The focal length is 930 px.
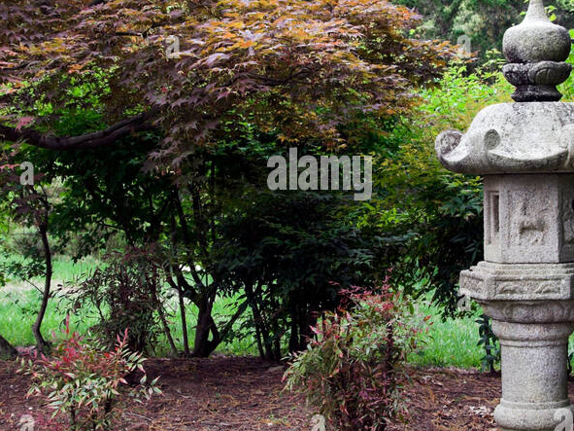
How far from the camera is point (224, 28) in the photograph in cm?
556

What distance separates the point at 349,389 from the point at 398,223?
8.57 feet

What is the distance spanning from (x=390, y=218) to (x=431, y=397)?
201 centimetres

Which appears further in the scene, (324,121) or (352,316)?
(324,121)

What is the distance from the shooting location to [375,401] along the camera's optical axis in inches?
194

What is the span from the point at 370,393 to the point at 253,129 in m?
3.06

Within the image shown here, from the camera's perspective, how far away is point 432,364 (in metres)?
8.01

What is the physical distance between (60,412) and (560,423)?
2.52 metres

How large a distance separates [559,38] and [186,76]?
2.18 metres

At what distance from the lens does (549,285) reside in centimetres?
445

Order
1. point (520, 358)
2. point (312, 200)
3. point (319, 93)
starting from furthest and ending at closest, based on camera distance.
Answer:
1. point (312, 200)
2. point (319, 93)
3. point (520, 358)

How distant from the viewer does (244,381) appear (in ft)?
22.7

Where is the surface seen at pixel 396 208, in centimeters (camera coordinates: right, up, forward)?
(88, 5, 738)

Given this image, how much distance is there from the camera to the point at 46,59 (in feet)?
18.8

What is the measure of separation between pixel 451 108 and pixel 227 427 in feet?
12.8

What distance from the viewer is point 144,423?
578cm

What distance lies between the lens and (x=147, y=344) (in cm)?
693

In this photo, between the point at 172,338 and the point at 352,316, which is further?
the point at 172,338

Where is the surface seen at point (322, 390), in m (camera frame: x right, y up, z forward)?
(0.20, -0.95, 5.01)

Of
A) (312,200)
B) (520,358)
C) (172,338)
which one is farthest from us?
(172,338)

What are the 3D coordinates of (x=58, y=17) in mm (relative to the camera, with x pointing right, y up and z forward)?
(-1572, 1367, 6457)

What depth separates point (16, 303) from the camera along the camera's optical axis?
9.94 m
